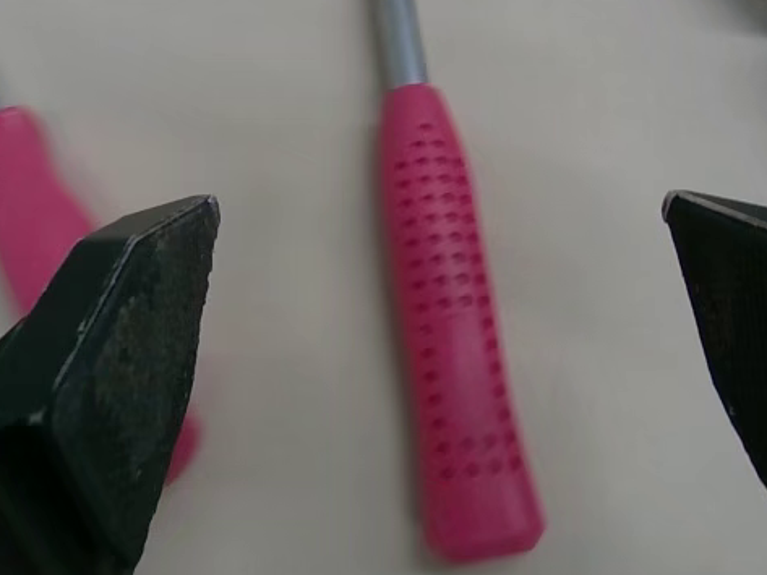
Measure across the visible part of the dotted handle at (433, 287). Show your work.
Real span ≈ 10.5 cm
Opposite edges: (393, 93), (490, 556)
Span in pixels = √((490 - 393)² + (556 - 93)²) = 473 px
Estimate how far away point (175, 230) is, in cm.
8.1
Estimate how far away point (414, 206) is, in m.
0.14
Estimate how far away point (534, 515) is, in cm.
11.9
